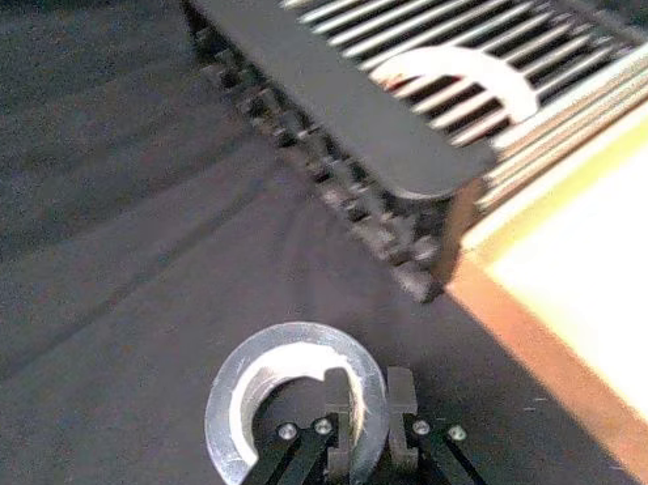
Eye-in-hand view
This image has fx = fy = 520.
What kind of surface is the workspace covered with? dark, slightly wrinkled cloth
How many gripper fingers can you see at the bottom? two
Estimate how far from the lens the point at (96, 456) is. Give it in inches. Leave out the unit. 8.1
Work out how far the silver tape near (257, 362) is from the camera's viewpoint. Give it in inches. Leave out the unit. 7.4
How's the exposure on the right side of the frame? It's overexposed, with the pale area there blown out to white and yellow.
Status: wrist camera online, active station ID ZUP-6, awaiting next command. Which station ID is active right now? The active station ID is ZUP-6.
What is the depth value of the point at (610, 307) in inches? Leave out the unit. 8.8
